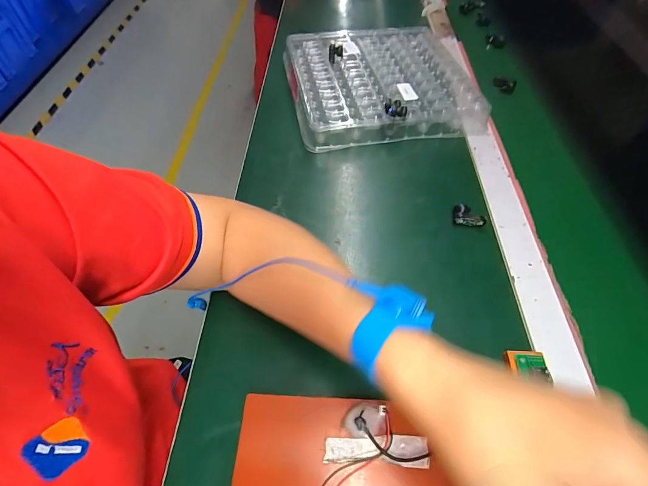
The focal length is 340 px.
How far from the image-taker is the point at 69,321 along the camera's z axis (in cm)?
19.4

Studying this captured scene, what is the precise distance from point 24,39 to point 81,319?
1983 mm

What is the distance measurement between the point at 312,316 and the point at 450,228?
0.680 feet

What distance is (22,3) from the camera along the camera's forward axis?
1.450m

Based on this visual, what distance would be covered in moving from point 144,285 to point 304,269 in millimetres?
112

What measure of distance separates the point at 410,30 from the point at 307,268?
551 mm

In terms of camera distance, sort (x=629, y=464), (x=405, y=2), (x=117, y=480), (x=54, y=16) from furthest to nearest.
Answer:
(x=54, y=16)
(x=405, y=2)
(x=117, y=480)
(x=629, y=464)

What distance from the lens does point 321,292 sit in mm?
218

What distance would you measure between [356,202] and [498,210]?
163 mm

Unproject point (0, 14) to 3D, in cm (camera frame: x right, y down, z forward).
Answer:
(-131.1, -92.6, 137.3)

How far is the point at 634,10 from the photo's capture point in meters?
0.975

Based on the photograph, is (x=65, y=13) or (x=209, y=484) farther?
(x=65, y=13)

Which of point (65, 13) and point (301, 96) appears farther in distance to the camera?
point (65, 13)

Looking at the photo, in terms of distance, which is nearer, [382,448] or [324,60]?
[382,448]

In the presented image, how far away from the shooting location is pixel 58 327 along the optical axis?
190 mm

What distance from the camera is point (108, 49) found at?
1.777 meters

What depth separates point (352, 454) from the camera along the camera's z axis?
0.242m

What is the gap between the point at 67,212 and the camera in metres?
0.186

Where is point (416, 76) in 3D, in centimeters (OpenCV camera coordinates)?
(14.0, -25.2, 51.1)

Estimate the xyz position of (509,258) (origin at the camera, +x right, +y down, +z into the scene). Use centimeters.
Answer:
(19.3, 1.6, 35.3)

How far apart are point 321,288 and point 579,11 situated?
133.7 centimetres

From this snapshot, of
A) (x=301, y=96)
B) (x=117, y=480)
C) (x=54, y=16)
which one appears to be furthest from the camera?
(x=54, y=16)

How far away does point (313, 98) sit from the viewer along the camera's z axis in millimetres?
485
